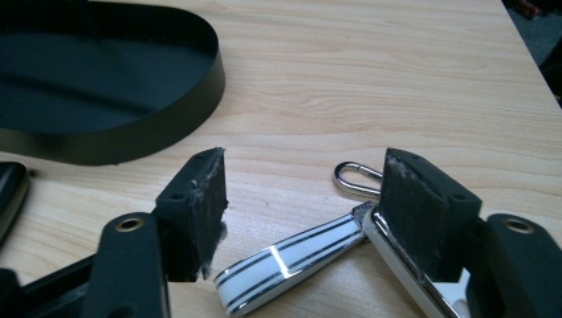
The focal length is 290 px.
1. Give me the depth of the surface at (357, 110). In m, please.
It's 0.208 m away.
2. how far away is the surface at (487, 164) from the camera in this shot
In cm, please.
The camera is 17.4 cm from the surface at (487, 164).
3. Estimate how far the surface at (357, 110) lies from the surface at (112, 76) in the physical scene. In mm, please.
My estimate is 201 mm.
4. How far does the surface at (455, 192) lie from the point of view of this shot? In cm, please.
I'd estimate 7.1 cm.
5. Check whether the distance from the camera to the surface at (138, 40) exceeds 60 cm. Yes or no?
No.
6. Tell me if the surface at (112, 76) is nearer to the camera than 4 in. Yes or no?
No.
